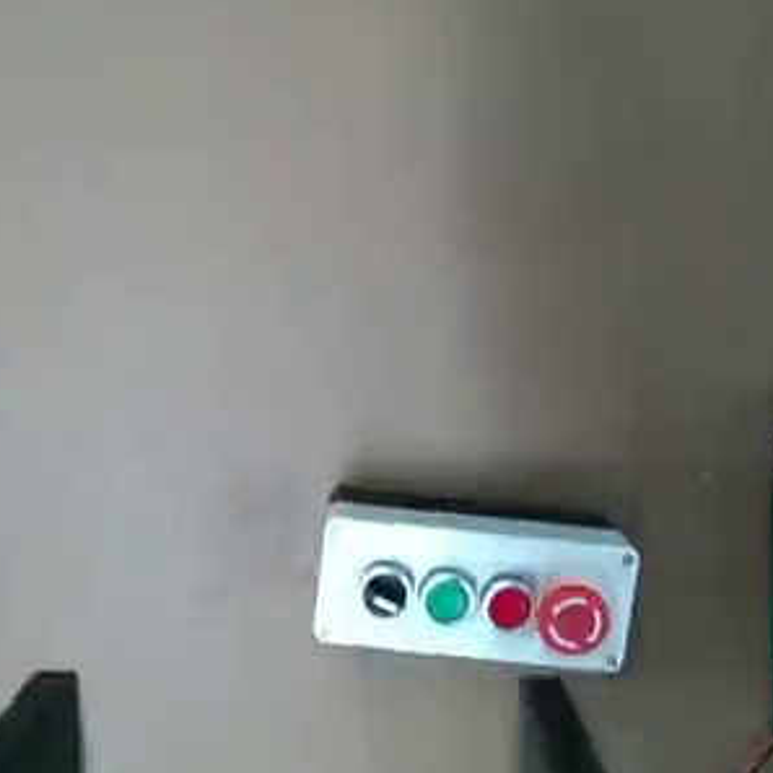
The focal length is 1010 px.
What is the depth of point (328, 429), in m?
0.600
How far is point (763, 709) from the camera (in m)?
0.623
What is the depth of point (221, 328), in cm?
59.1
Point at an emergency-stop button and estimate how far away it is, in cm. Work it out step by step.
Pixel: (574, 616)
Edge pixels: (538, 619), (610, 619)
Span in pixels = 610 - 538 = 72 px
Physical span ≈ 3.8 cm
Distance from the camera = focal length × physical span / span in pixels = 1010 × 3.8 / 72 = 53.3 cm
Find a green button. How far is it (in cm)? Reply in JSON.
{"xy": [447, 600], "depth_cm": 53.5}
